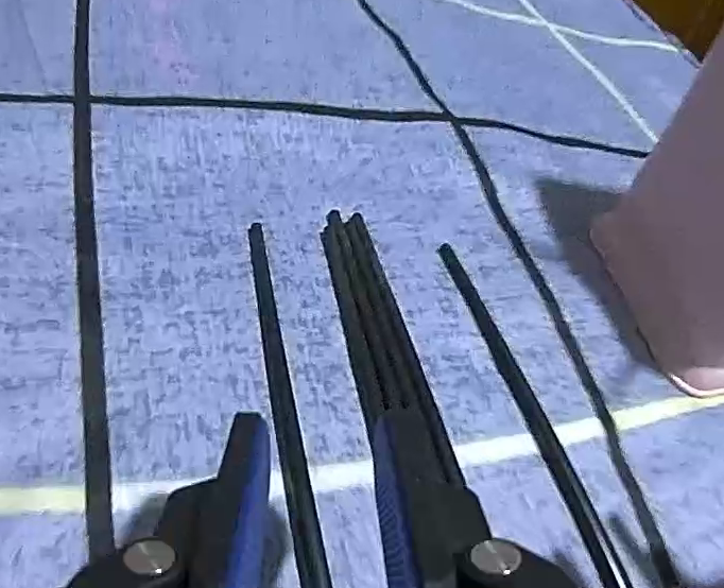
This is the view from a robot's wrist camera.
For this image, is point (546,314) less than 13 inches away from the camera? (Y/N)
Y.
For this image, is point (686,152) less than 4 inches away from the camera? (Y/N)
N.
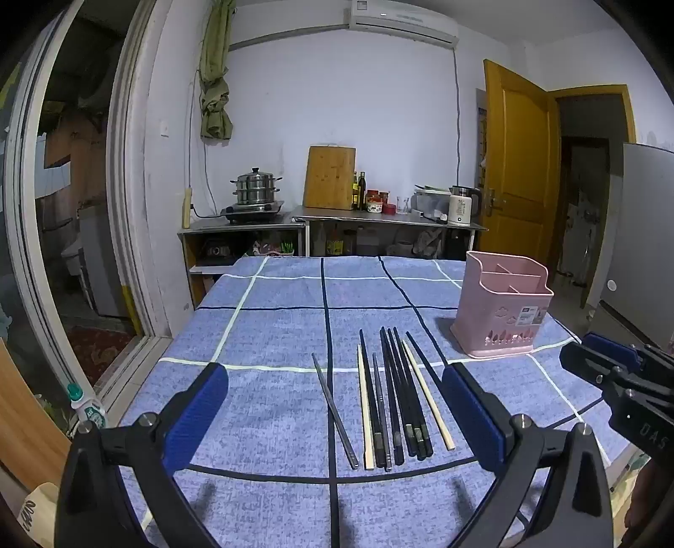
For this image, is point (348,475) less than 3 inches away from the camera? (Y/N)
N.
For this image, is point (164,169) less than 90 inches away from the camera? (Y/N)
Y.
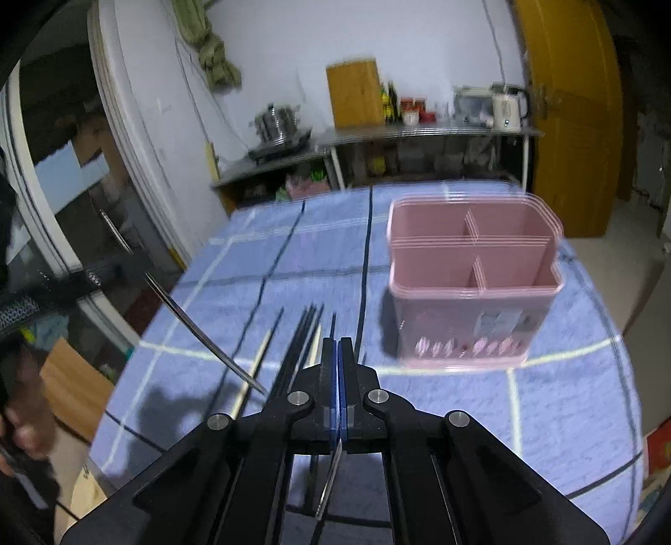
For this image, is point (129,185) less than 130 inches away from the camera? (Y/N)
Y.
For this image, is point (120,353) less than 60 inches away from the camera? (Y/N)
Y.
